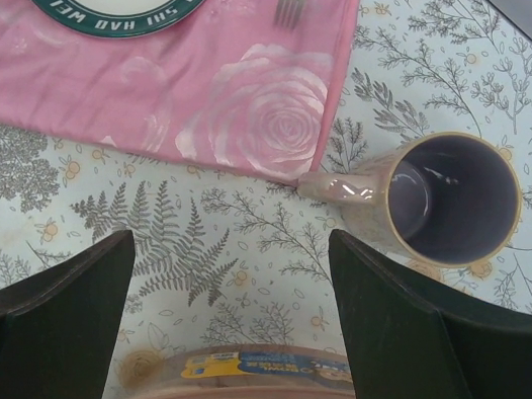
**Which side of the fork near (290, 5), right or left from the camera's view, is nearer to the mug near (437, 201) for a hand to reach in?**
Right.

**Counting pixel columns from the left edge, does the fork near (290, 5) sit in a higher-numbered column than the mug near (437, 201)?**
No.

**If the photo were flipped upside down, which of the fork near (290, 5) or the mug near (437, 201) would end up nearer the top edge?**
The mug.

